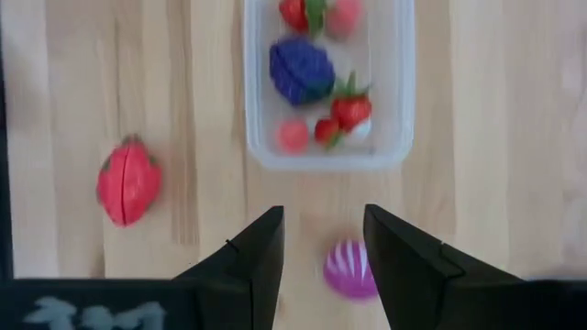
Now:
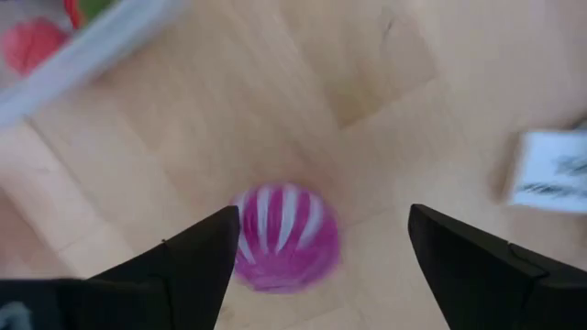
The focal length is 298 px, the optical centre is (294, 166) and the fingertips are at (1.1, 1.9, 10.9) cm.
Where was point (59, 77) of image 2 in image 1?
[327, 163]
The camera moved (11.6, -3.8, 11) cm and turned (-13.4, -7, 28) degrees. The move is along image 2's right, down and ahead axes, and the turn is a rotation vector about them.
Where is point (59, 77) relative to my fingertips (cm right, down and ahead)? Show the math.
Match in image 1: (327, 163)
Lens distortion: small
Corrected for the turn = (327, 163) rotated by (13.4, 7, -28) degrees = (342, 68)
Shift in x = 342 - 59 = 283 px
Pixels from centre = 342 - 294 = 48 px
Depth = (focal length · move right - pixels from centre · move ahead) / shift = (298 · 11.6 - 48 · 11) / 283 = (3456.8 - 528) / 283 = 2928.8 / 283 = 10.3 cm
Right of the camera = (x - centre x) · depth / focal length = (59 - 294) · 10.3 / 298 = -8.1 cm
Down from the camera = (y - centre y) · depth / focal length = (77 - 166) · 10.3 / 298 = -3.1 cm
From the fingertips = (right, down, depth) - fingertips = (-8.1, -3.1, 10.3) - (1.1, 1.9, 10.9) = (-9.2, -5.0, -0.6) cm
Would the fingertips close on that exact spot? no
